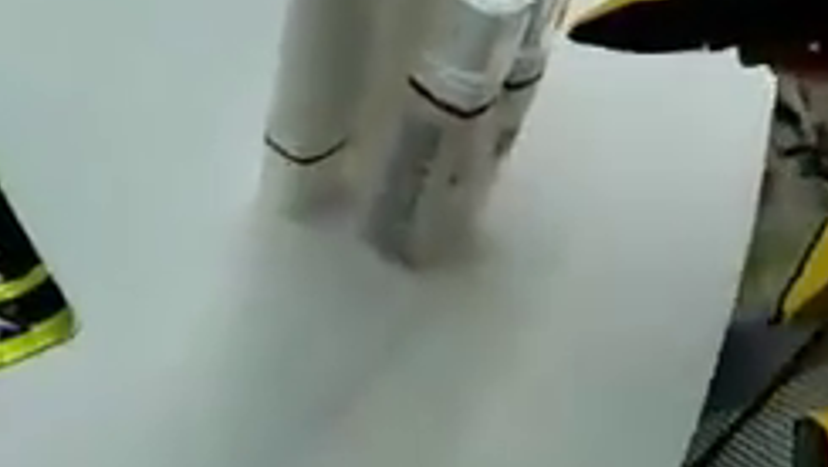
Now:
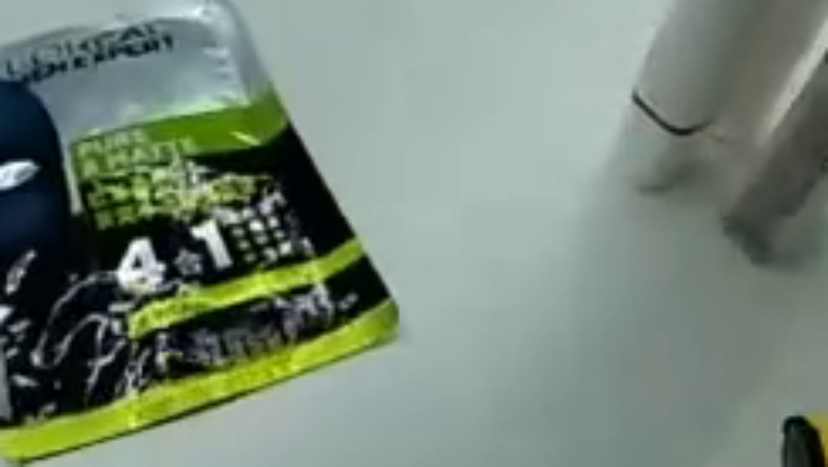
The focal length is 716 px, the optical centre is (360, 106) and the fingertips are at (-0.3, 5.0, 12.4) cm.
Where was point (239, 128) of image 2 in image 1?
out of view
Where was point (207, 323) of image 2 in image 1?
out of view
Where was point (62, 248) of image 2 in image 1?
out of view
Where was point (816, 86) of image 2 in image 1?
[404, 108]
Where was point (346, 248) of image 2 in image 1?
[35, 272]
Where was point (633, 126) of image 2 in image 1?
[270, 162]
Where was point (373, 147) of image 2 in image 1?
[73, 197]
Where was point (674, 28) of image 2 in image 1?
[283, 76]
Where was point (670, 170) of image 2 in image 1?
[309, 197]
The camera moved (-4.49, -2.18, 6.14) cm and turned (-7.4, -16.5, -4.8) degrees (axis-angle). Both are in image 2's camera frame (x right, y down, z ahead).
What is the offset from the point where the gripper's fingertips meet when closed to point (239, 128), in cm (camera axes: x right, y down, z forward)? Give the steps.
Match in image 1: out of view, so can't triangulate
Depth by eye ~ 24.0 cm
Right of the camera = (x - centre x) * depth / focal length = (239 - 360) * 24.0 / 716 = -4.1 cm
Down from the camera = (y - centre y) * depth / focal length = (128 - 106) * 24.0 / 716 = 0.7 cm
From the fingertips = (right, down, depth) - fingertips = (-4.1, 0.7, 24.0) - (-0.3, 5.0, 12.4) = (-3.8, -4.3, 11.6) cm
Would closing now pinch that exact spot? no
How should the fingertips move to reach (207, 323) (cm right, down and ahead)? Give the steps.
Match in image 1: out of view, so can't triangulate
Depth by eye ~ 19.0 cm
Right of the camera ~ -4.3 cm
Down from the camera ~ 6.0 cm
From the fingertips = (right, down, depth) - fingertips = (-4.3, 6.0, 19.0) - (-0.3, 5.0, 12.4) = (-4.0, 1.0, 6.6) cm
Would closing now pinch that exact spot? no
